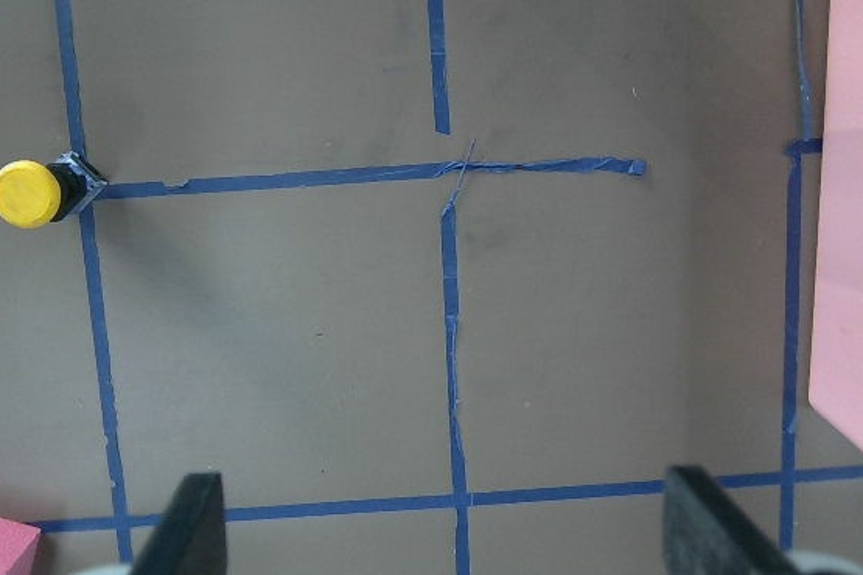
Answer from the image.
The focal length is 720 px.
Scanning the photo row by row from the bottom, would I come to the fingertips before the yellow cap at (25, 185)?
Yes.
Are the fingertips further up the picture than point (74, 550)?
Yes.
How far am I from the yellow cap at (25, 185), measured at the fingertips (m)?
0.334 meters from the fingertips.
